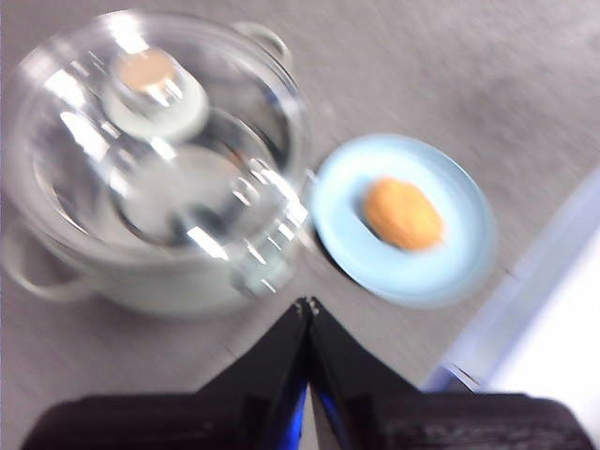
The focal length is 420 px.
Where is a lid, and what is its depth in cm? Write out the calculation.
Location: (157, 140)
Opposite edges: (7, 138), (306, 138)
Apparent size = 306 - 7 = 299 px
Physical size ≈ 23.3 cm
Distance from the camera = focal length · physical size / apparent size = 420 · 23.3 / 299 = 32.7 cm
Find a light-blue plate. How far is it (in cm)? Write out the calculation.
Location: (432, 277)
Opposite edges: (334, 151), (471, 288)
Apparent size = √((471 - 334)² + (288 - 151)²) = 194 px
Physical size ≈ 22.0 cm
Distance from the camera = focal length · physical size / apparent size = 420 · 22.0 / 194 = 47.6 cm
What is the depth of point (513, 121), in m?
0.580
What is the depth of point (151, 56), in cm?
30.5
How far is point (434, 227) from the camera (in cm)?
44.9
